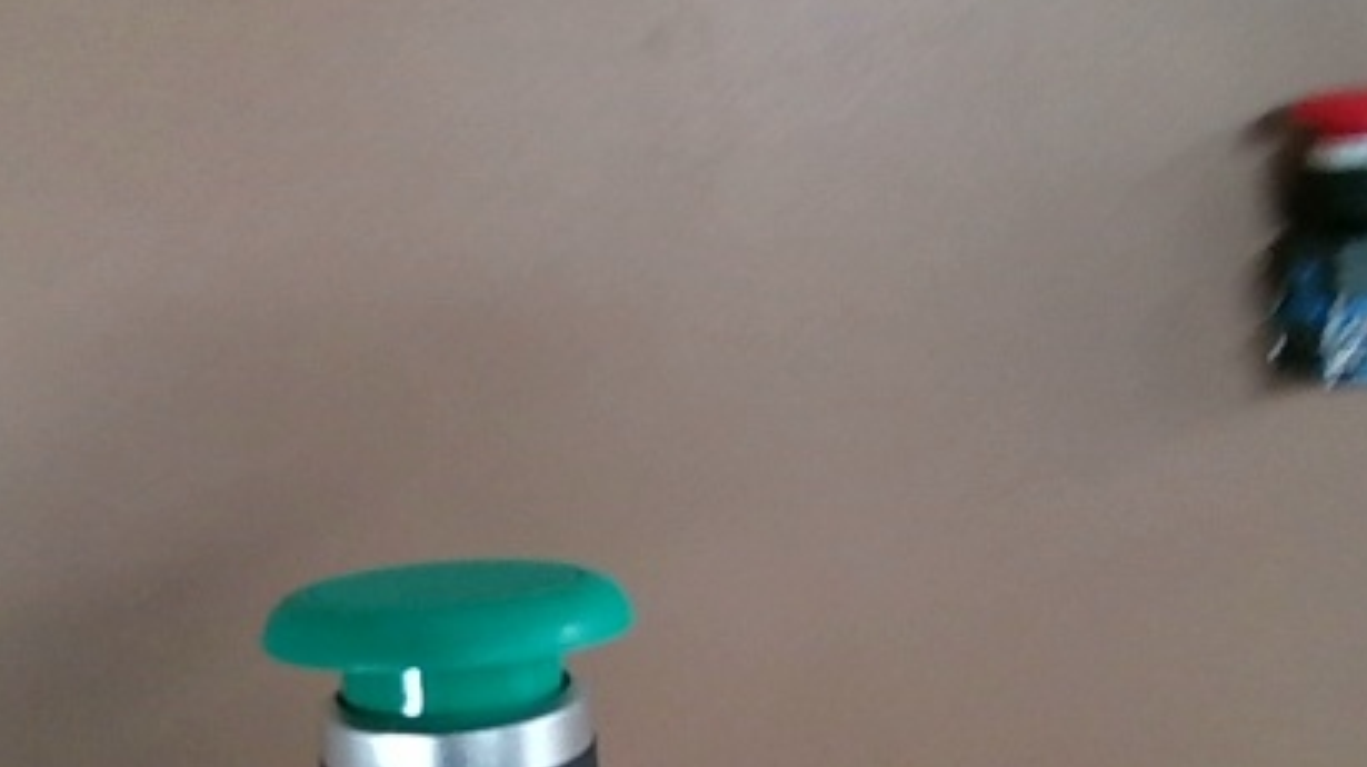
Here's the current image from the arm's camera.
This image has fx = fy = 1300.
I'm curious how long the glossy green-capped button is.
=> 3.3 cm
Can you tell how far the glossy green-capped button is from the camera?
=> 12.5 cm
